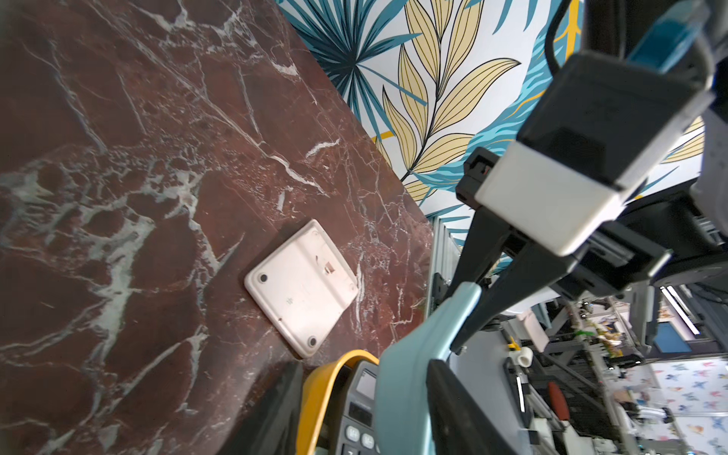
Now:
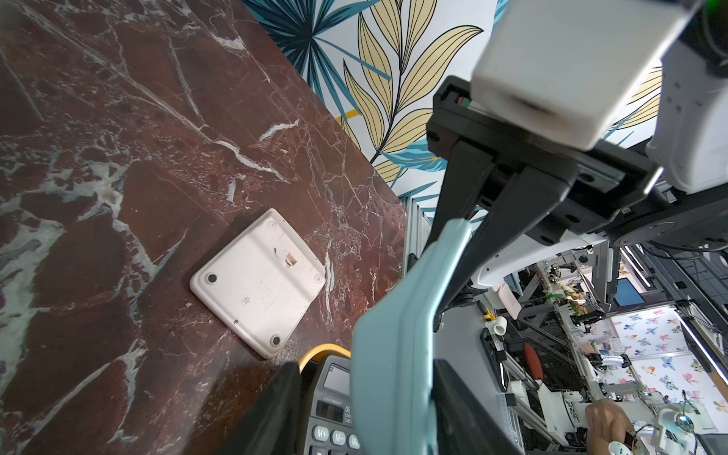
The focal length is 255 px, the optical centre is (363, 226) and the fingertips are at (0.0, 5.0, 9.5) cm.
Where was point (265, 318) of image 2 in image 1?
[305, 319]
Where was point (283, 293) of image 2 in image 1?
[321, 298]
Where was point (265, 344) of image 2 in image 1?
[303, 344]
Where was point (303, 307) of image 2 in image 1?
[337, 313]
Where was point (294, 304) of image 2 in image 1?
[329, 309]
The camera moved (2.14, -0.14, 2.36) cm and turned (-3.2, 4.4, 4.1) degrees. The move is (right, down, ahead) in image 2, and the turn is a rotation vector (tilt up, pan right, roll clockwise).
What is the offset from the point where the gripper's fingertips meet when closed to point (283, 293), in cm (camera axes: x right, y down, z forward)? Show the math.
Match in image 1: (321, 298)
Lens distortion: small
Corrected for the turn = (321, 298) rotated by (3.2, -4.4, -4.1) degrees = (306, 287)
Disparity in x = 306 − 283 = 23 px
Pixels from centre = 306 − 363 = -57 px
Depth = (focal length × move right − pixels from centre × move ahead) / disparity = (255 × 2.14 − (-57) × 2.36) / 23 = (545.7 − (-134.52)) / 23 = 680.22 / 23 = 29.6 cm
Right of the camera ≈ -9.3 cm
Down from the camera ≈ 7.2 cm
From the fingertips = (right, down, depth) − fingertips = (-9.3, 7.2, 29.6) − (0.0, 5.0, 9.5) = (-9.3, 2.2, 20.1) cm
Between the fingers? no
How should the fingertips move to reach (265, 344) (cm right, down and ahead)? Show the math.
Match in image 1: (303, 344)
Lens distortion: small
Corrected for the turn = (303, 344) rotated by (3.2, -4.4, -4.1) degrees = (292, 334)
Disparity in x = 292 − 265 = 27 px
Pixels from centre = 292 − 363 = -71 px
Depth = (focal length × move right − pixels from centre × move ahead) / disparity = (255 × 2.14 − (-71) × 2.36) / 27 = (545.7 − (-167.56)) / 27 = 713.26 / 27 = 26.4 cm
Right of the camera ≈ -10.1 cm
Down from the camera ≈ 11.5 cm
From the fingertips = (right, down, depth) − fingertips = (-10.1, 11.5, 26.4) − (0.0, 5.0, 9.5) = (-10.1, 6.5, 16.9) cm
Between the fingers? no
